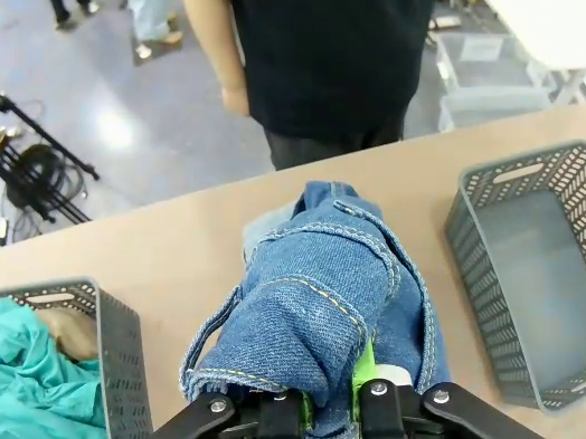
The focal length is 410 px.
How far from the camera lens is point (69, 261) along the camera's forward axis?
0.589 meters

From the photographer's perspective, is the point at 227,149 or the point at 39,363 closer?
the point at 39,363

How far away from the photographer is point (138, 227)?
60.0 cm

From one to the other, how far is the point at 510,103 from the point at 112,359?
69.96 inches

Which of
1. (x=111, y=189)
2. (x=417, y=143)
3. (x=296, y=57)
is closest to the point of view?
(x=296, y=57)

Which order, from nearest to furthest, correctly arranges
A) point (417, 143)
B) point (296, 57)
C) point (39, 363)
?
point (39, 363)
point (296, 57)
point (417, 143)

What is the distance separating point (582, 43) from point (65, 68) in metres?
2.504

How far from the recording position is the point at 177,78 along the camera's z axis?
1.911 metres

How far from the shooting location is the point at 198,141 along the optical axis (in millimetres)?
1739

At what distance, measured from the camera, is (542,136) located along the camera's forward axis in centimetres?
59.0

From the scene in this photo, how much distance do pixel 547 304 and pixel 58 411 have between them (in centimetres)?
62.5

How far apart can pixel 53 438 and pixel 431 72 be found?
1.923 meters

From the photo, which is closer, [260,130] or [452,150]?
[452,150]

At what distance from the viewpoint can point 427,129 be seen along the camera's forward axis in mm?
1642

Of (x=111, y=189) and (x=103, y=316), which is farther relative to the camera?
(x=111, y=189)

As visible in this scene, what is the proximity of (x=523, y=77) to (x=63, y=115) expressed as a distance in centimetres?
238.4

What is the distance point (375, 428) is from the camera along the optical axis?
0.287ft

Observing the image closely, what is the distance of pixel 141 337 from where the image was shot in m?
0.530

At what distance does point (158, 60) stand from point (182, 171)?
0.746 metres

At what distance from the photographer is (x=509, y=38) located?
1.647 meters

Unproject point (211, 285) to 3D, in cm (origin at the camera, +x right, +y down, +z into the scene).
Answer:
(-11.2, 9.1, 55.1)

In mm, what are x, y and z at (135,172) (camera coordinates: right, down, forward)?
(-700, -206, 1717)

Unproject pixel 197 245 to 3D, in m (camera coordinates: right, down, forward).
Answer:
(-0.138, 0.037, 0.577)
